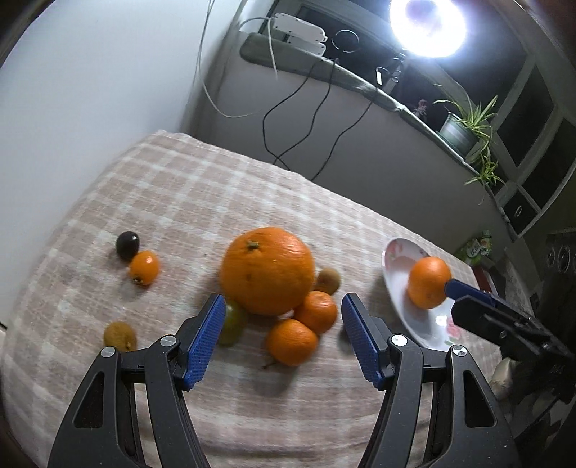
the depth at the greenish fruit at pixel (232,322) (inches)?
5.6
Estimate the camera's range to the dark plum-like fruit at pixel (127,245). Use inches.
5.8
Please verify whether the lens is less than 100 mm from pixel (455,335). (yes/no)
No.
